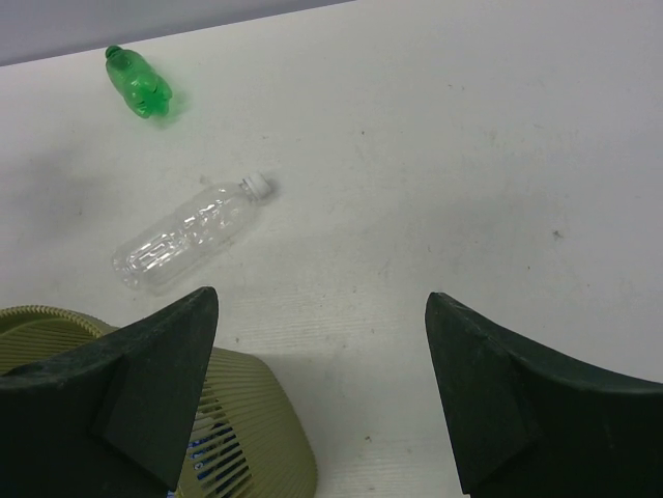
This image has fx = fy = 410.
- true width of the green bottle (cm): 5.3
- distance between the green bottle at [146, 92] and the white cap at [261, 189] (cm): 21.1
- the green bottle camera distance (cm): 53.8
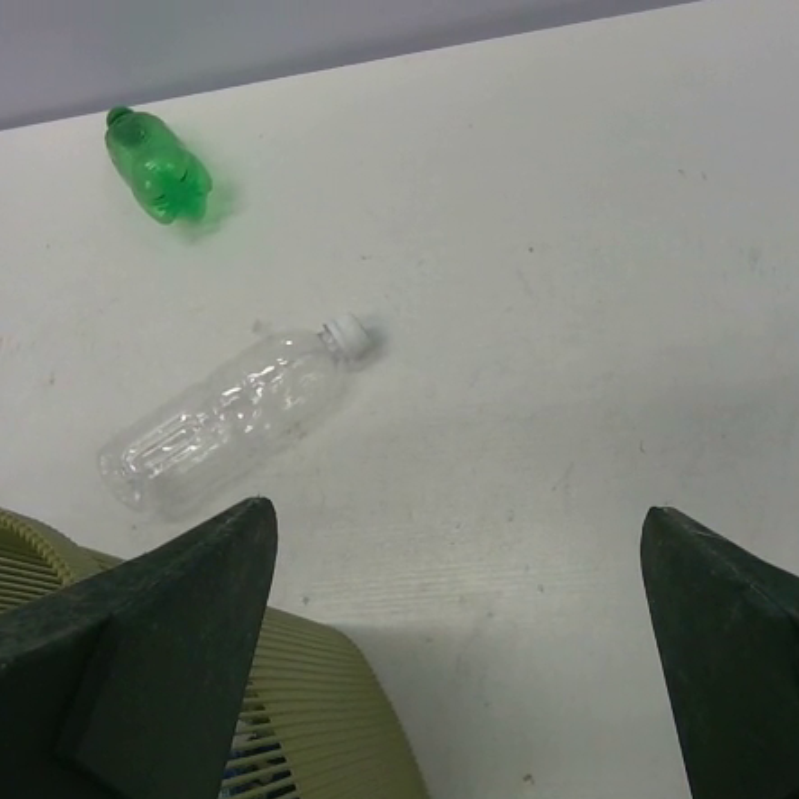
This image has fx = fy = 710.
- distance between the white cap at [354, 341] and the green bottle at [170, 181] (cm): 21.0
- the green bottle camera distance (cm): 56.1
